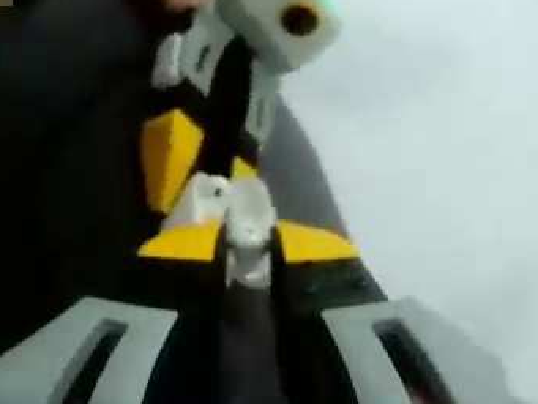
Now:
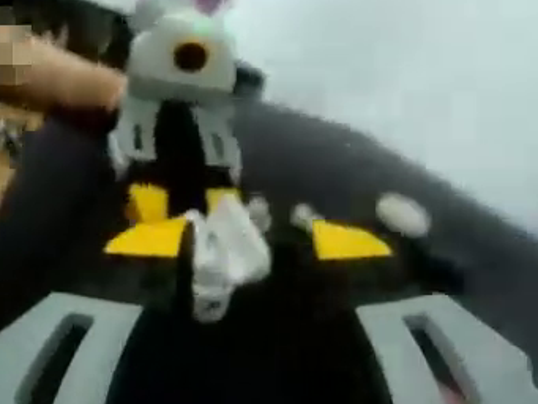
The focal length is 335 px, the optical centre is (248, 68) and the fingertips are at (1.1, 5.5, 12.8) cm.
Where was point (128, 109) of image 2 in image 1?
[204, 23]
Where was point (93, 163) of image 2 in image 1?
[129, 42]
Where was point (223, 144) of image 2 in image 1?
[263, 115]
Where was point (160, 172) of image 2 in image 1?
[203, 110]
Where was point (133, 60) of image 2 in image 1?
out of view
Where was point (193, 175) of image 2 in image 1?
[228, 132]
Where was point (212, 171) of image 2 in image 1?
[246, 138]
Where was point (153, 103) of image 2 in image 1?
[231, 34]
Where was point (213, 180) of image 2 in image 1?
[243, 149]
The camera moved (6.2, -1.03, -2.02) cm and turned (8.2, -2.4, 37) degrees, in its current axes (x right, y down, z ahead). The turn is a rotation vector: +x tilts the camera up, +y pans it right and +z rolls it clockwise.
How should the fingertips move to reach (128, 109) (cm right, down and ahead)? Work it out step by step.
Same point in image 1: (204, 23)
Lens distortion: small
Corrected for the turn = (204, 23) rotated by (-8.2, 2.4, -37) degrees = (214, 99)
Disparity in x = 214 − 128 = 86 px
Pixels from centre = 214 − 248 = -34 px
Depth = (focal length × move right − pixels from centre × move ahead) ÷ disparity = (335 × 6.2 − (-34) × (-2.02)) ÷ 86 = (2077 − 68.68) ÷ 86 = 2008.32 ÷ 86 = 23.4 cm
Right of the camera ≈ -8.8 cm
Down from the camera ≈ 3.0 cm
From the fingertips = (right, down, depth) − fingertips = (-8.8, 3.0, 23.4) − (1.1, 5.5, 12.8) = (-9.9, -2.5, 10.6) cm
Between the fingers? no
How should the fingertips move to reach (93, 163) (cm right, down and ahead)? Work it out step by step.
Same point in image 1: (129, 42)
Lens distortion: too large to triangulate
Estimated depth ≈ 23.6 cm
Right of the camera ≈ -12.2 cm
Down from the camera ≈ 7.4 cm
From the fingertips = (right, down, depth) − fingertips = (-12.2, 7.4, 23.6) − (1.1, 5.5, 12.8) = (-13.3, 1.9, 10.8) cm
Between the fingers? no
